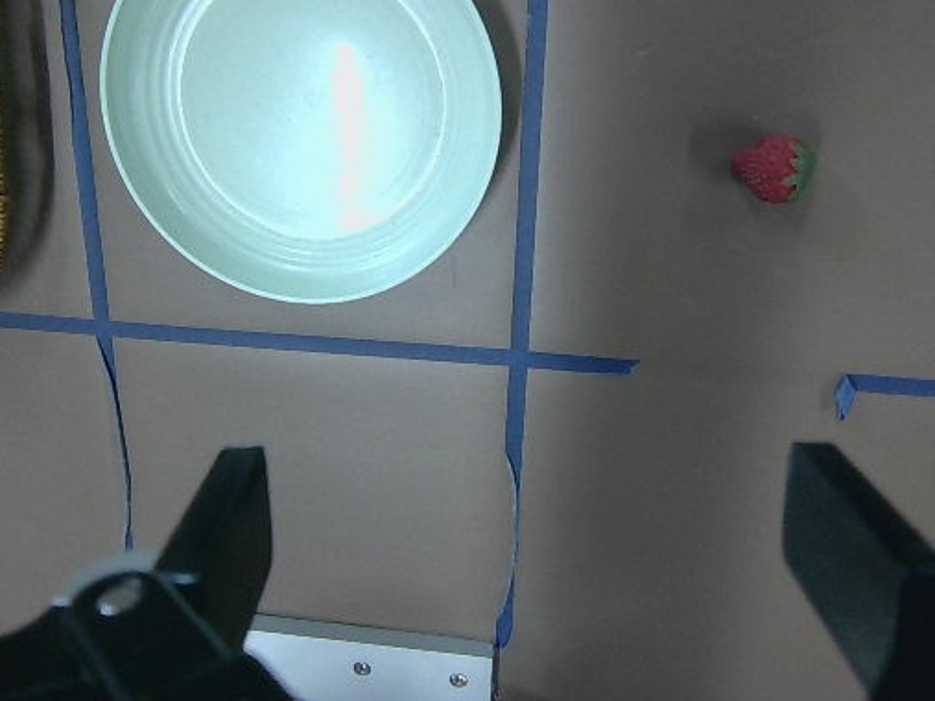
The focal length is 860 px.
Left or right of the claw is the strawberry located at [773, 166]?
I'm going with right.
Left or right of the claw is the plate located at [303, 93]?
I'm going with left.
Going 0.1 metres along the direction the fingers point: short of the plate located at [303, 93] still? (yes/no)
Yes.
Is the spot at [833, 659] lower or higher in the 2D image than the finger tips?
The spot at [833, 659] is lower in the 2D image.
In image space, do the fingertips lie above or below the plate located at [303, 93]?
In the image, the fingertips are below the plate located at [303, 93].
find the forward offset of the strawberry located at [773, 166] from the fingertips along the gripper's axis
Around 247 millimetres forward.
